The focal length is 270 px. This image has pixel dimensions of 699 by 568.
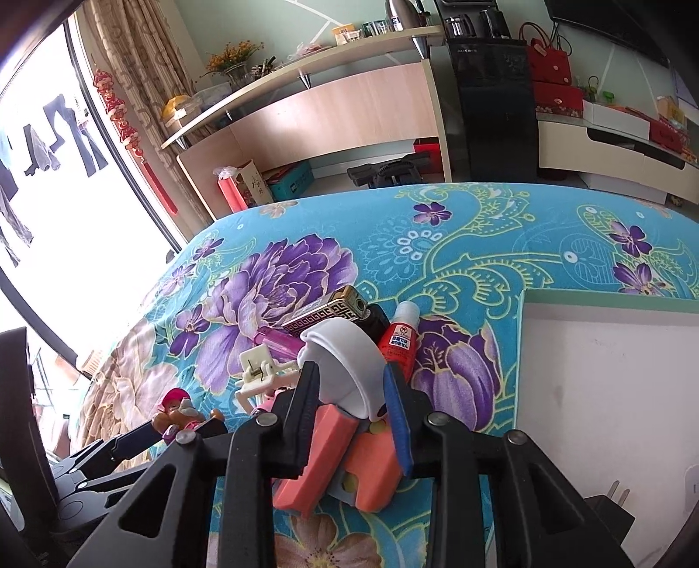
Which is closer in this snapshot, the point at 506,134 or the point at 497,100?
the point at 497,100

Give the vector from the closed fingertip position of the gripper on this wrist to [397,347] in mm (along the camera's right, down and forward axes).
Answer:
(32, -5, 46)

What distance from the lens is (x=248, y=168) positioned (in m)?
1.208

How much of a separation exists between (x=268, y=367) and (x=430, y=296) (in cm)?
13.6

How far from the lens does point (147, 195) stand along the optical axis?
1.105 m

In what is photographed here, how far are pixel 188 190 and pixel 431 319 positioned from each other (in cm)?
152.9

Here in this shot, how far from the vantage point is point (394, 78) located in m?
0.901

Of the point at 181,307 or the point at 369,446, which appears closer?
the point at 369,446

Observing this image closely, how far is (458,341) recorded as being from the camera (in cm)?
18.1

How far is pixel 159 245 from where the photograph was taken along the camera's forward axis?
1.447 metres

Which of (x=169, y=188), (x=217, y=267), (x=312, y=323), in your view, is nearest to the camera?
(x=312, y=323)

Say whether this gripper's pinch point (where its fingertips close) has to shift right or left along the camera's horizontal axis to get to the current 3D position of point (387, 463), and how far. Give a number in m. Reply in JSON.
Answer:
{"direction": "right", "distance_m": 0.020}

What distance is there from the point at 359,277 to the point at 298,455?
0.197 meters

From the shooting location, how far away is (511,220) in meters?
0.232

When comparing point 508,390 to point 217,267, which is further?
point 217,267

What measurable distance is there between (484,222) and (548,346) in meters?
0.148

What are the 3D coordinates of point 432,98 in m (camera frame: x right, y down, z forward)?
(0.259, -0.623, 0.623)

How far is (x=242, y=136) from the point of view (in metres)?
1.334

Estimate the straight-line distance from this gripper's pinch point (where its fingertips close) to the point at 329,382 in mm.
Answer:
23

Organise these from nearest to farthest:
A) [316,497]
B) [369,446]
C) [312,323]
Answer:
1. [316,497]
2. [369,446]
3. [312,323]

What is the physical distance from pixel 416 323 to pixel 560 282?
0.135m

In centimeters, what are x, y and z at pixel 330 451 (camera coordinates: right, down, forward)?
(-0.9, 8.0, 12.6)

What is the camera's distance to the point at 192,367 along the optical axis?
9.53 inches

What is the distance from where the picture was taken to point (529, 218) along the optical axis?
226 millimetres

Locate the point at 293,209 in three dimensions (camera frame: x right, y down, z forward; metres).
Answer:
(-0.087, -0.145, 0.401)

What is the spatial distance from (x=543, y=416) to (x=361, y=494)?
0.117m

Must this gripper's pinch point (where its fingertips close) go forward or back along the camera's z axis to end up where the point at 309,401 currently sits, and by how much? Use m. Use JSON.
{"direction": "back", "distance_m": 0.034}
